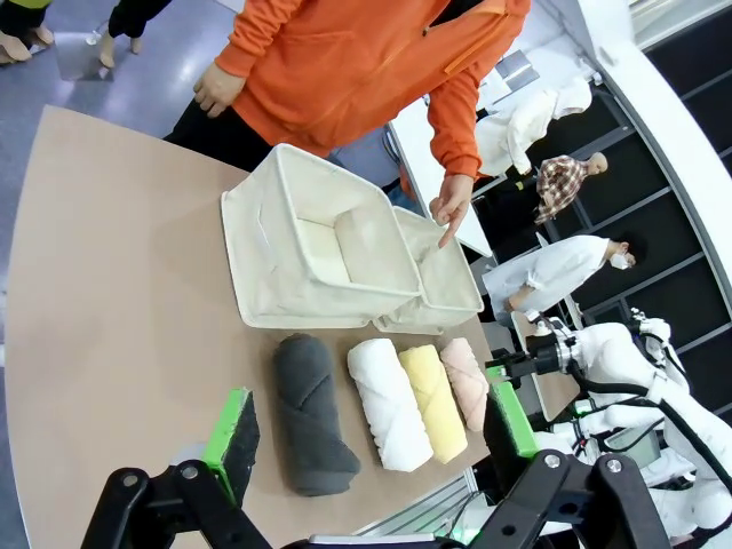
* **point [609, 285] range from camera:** 395.9 centimetres
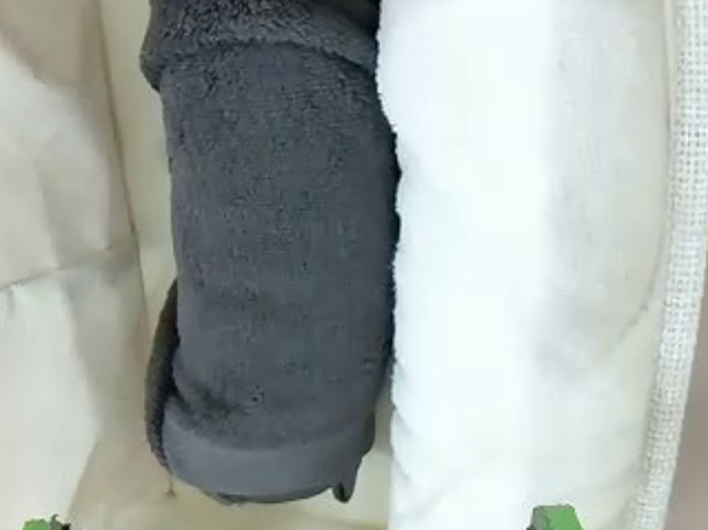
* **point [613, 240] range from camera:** 18.2 centimetres
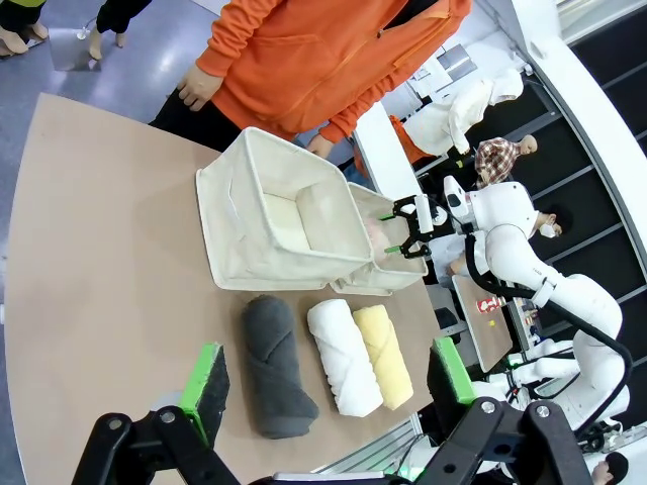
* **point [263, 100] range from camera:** 76.4 centimetres
